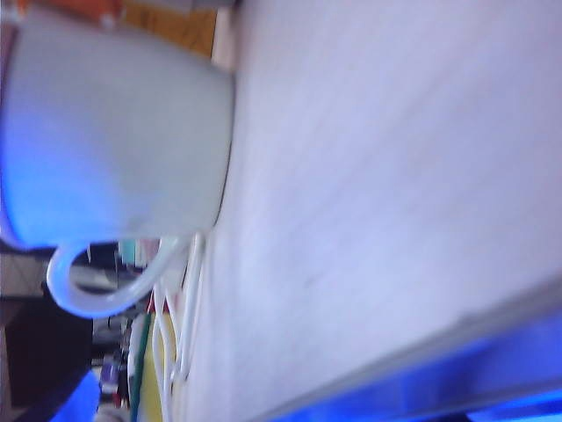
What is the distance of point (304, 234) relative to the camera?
0.216 ft

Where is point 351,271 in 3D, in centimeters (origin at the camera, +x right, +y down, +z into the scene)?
(0.8, 0.7, 4.8)

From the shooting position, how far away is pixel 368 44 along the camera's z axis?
50 millimetres

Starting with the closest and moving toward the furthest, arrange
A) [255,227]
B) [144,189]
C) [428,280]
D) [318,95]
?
[428,280] → [318,95] → [255,227] → [144,189]

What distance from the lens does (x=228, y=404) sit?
0.11 meters

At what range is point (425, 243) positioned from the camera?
1.39 inches

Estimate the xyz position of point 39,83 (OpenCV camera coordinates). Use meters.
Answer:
(-0.077, -0.039, 0.125)

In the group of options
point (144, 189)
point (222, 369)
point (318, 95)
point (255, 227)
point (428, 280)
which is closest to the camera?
point (428, 280)

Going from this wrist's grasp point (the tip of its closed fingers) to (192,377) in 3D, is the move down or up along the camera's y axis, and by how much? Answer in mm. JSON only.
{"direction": "down", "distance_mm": 48}

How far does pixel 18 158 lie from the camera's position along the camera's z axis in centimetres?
12.7

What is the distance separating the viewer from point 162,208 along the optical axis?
15.8 centimetres

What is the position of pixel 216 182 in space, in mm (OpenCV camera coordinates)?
(-28, -11, 158)

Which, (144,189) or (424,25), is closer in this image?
(424,25)

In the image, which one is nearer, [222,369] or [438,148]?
[438,148]

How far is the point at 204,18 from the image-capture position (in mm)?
313

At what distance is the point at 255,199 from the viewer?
0.10 m

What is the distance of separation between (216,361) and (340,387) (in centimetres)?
10.1

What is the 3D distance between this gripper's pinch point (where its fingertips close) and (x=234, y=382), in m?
0.01

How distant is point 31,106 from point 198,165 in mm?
56

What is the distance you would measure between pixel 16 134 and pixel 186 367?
154 millimetres

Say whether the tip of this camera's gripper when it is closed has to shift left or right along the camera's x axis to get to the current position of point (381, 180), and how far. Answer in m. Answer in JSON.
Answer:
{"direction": "right", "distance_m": 0.019}

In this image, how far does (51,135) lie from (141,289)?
0.292 feet

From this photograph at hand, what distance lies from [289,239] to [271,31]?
6.2cm

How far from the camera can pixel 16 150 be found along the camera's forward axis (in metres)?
0.12

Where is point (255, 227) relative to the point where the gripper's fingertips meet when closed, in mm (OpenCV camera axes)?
(1, -33, 6)

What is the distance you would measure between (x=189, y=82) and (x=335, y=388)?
13.0 centimetres

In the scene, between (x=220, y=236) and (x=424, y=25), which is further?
(x=220, y=236)
